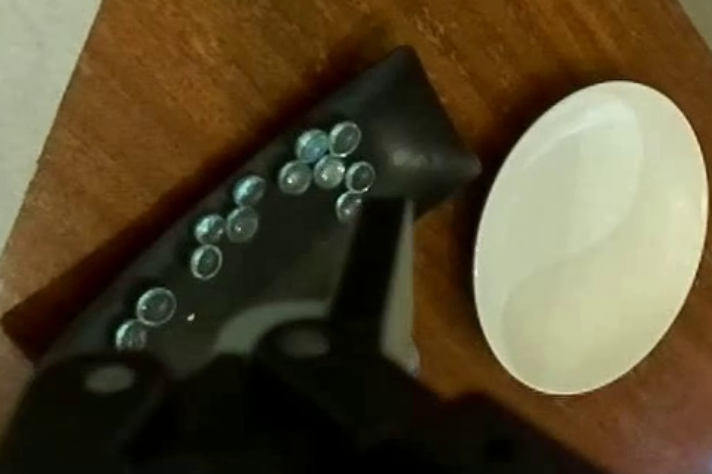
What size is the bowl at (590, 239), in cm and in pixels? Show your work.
Real size ≈ 22.1 cm
Opposite edges: (533, 390), (648, 85)
Size in the image = sqrt((648 - 533)^2 + (390 - 85)^2) = 326 px
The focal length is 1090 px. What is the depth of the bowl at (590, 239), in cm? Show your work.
Depth = focal length * real size / size in the image = 1090 * 22.1 / 326 = 73.9 cm
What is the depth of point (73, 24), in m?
0.53
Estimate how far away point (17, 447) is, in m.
0.10
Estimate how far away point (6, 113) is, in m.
0.51
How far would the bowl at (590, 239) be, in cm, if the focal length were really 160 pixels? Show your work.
Depth = focal length * real size / size in the image = 160 * 22.1 / 326 = 10.8 cm
